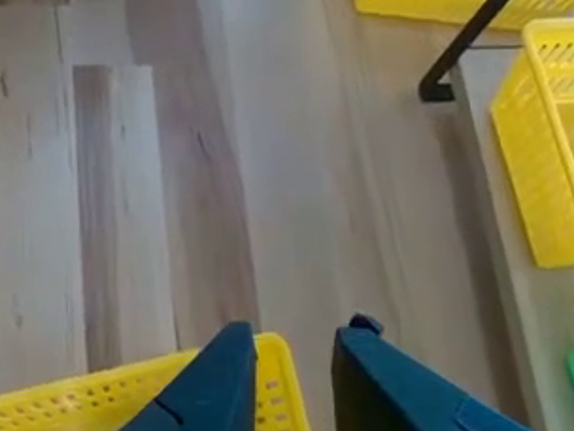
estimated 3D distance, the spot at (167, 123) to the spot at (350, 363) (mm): 271
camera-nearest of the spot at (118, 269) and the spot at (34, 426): spot at (34, 426)
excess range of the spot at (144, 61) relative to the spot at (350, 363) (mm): 258
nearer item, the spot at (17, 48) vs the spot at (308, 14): spot at (17, 48)
